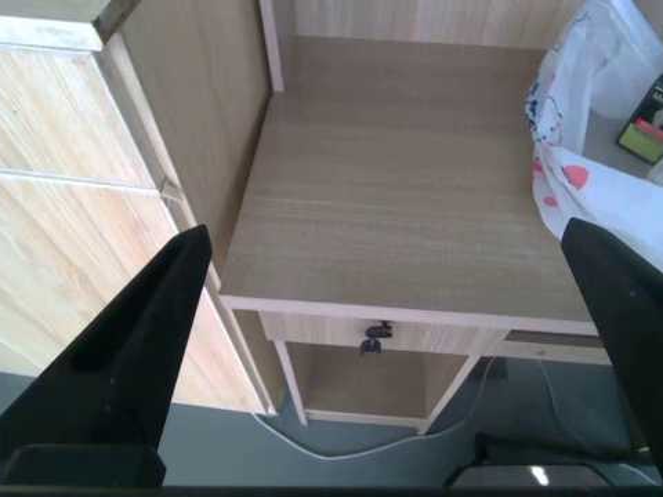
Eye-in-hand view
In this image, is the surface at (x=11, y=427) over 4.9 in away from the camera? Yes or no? No
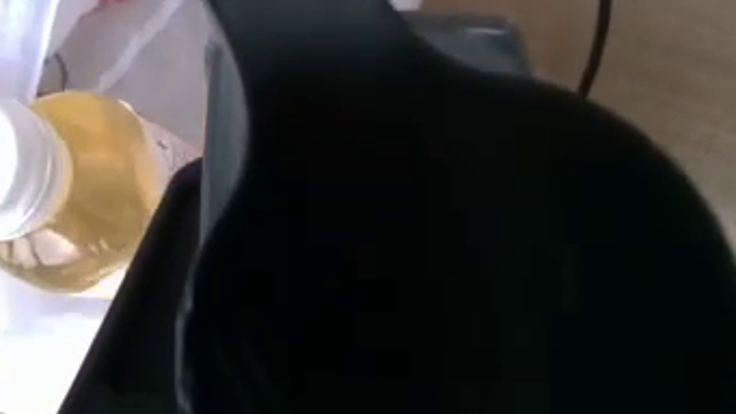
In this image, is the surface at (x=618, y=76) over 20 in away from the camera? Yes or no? No
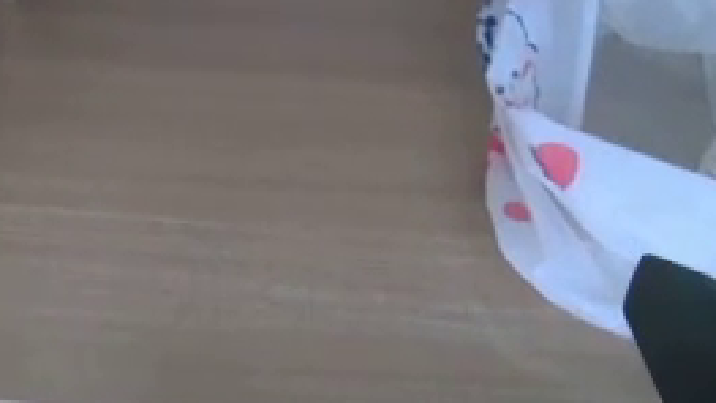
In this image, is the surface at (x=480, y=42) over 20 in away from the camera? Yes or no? Yes
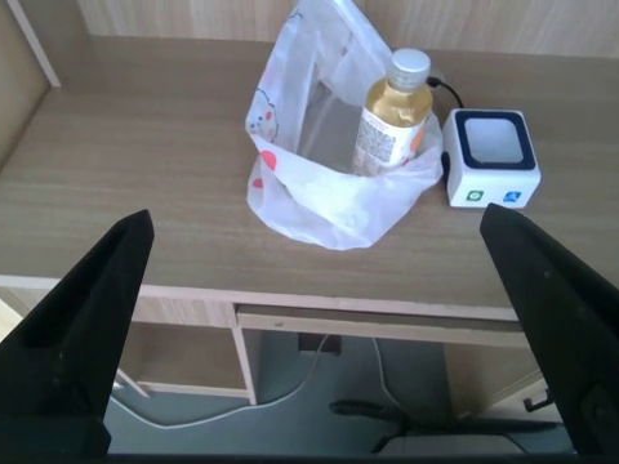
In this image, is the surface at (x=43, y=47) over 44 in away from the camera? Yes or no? No
